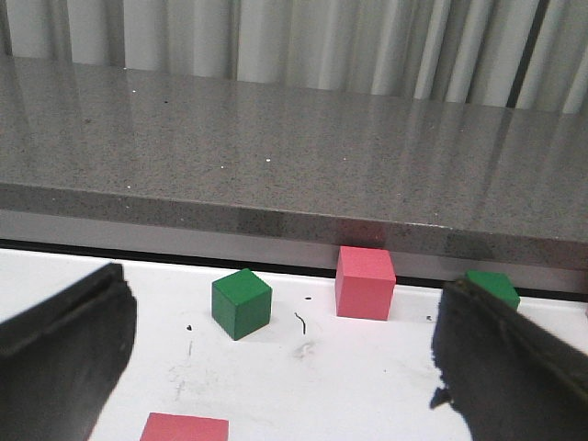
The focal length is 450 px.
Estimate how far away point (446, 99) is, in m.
1.114
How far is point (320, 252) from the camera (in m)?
0.577
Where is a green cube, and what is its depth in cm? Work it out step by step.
Pixel: (242, 296)
Opposite edges: (227, 275), (256, 329)
Apparent size = √((256 − 227)² + (329 − 275)²) = 61 px
Actual size ≈ 6.6 cm
Depth = focal length × actual size ÷ apparent size = 450 × 6.6 ÷ 61 = 48.7 cm
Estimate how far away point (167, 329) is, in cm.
48.9
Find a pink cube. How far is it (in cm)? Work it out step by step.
Pixel: (366, 277)
Opposite edges: (361, 317), (368, 249)
Apparent size = √((368 − 361)² + (317 − 249)²) = 68 px
Actual size ≈ 8.0 cm
Depth = focal length × actual size ÷ apparent size = 450 × 8.0 ÷ 68 = 52.9 cm
